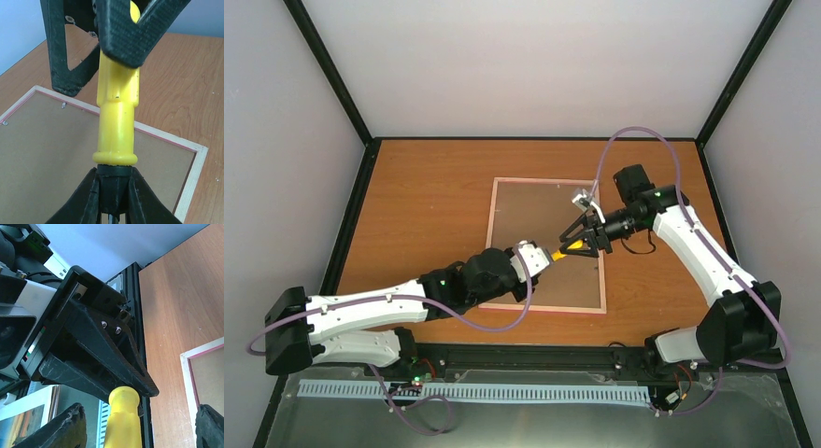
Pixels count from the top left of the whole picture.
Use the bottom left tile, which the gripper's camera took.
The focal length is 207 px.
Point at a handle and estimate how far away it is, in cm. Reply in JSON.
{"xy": [123, 427], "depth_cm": 9.3}
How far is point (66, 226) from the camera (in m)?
0.662
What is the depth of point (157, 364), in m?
0.442
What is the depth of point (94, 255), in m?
0.738
